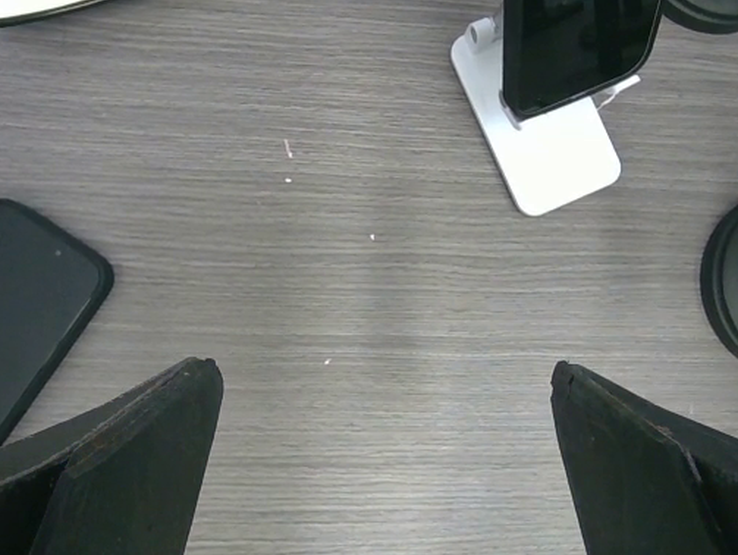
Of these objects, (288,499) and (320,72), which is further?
(320,72)

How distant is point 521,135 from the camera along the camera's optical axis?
1.056 ft

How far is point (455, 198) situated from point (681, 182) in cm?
13.6

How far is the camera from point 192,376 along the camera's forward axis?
130 millimetres

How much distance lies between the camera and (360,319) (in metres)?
0.316

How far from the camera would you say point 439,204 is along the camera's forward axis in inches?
12.76

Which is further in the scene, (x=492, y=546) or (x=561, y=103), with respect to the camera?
(x=492, y=546)

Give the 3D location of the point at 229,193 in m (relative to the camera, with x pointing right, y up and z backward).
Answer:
(-0.075, 0.046, -0.319)

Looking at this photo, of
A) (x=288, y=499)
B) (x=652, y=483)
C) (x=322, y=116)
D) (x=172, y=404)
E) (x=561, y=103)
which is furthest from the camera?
(x=322, y=116)

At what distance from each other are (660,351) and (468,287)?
119 millimetres

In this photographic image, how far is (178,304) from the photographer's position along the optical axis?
312 mm

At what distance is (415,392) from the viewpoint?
0.314 meters

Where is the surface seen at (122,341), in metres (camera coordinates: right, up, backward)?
(-0.130, -0.034, -0.309)

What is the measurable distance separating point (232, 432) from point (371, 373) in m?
0.080

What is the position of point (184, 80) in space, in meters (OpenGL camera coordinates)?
(-0.101, 0.108, -0.324)

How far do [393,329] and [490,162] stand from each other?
0.110 metres

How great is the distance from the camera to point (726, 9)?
1.079 feet

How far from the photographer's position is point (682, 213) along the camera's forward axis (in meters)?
0.330

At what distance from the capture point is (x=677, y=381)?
321mm

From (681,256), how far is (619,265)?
0.039 meters

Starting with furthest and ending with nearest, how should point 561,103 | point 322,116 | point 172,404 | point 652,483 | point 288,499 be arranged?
point 322,116 → point 288,499 → point 561,103 → point 172,404 → point 652,483

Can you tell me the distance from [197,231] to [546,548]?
0.851ft

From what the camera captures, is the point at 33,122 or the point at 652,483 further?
the point at 33,122
